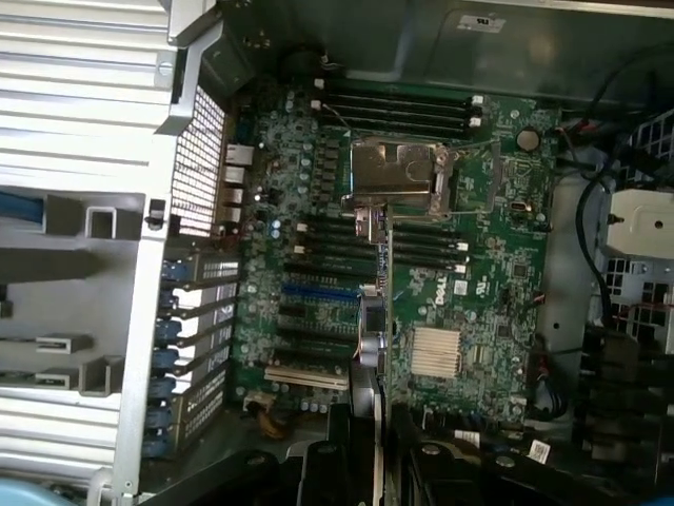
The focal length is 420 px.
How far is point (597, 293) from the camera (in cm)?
38.8
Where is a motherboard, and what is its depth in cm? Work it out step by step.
Pixel: (467, 274)
Endpoints: (236, 238), (542, 264)
Size in pixels = sqrt((542 - 236)^2 + (264 - 238)^2) = 307 px
Real size: about 29.0 cm
Depth = focal length * real size / size in pixels = 420 * 29.0 / 307 = 39.7 cm
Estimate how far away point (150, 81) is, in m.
0.432
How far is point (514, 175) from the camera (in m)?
0.388
